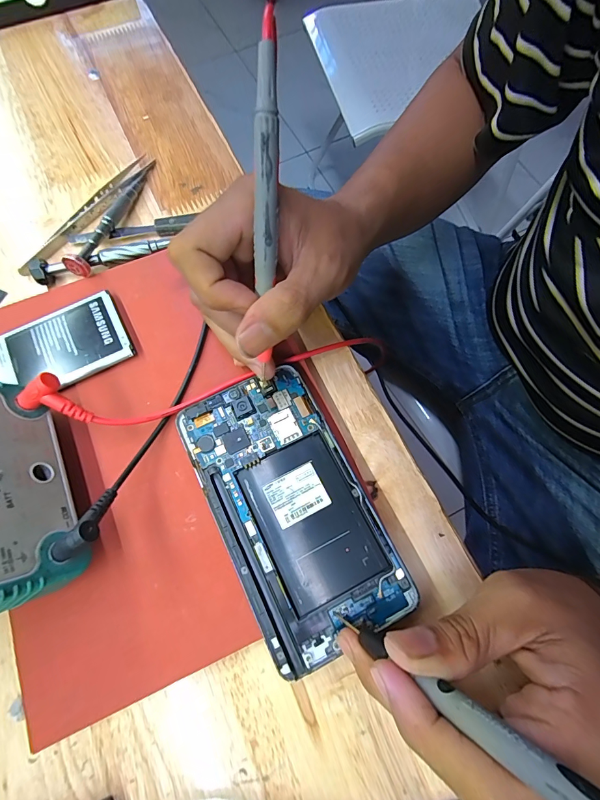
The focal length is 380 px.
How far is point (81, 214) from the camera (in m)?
0.274
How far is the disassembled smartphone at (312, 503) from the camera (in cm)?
20.4
